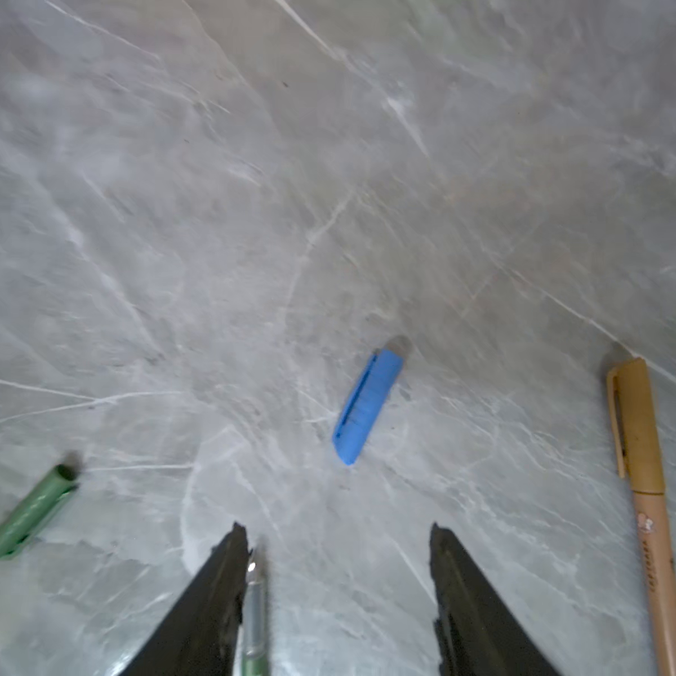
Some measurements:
Operator: Tell me whether the green pen at (x=254, y=609) sits left of the fingers. Yes or no?
Robot: yes
Operator: Say whether the blue pen cap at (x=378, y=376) is less than 20 centimetres from the pincer tips. Yes or no?
Robot: yes
Operator: How far ahead of the fingertips, along the approach axis, is the orange-brown pen at (x=626, y=381)?
Robot: The orange-brown pen at (x=626, y=381) is 9.1 centimetres ahead.
Operator: The orange-brown pen at (x=626, y=381), relative to the gripper: left side or right side?
Robot: Right, that's it.
